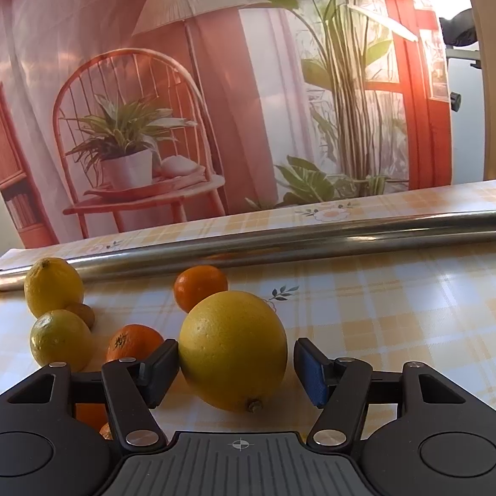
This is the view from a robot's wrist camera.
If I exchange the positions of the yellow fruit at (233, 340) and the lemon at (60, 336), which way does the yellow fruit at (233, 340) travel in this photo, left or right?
left
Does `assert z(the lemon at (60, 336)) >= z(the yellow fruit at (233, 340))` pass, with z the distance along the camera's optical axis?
yes
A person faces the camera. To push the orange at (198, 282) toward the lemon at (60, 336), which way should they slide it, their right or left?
right
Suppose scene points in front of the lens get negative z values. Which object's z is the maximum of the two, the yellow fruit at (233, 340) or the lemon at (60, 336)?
the yellow fruit
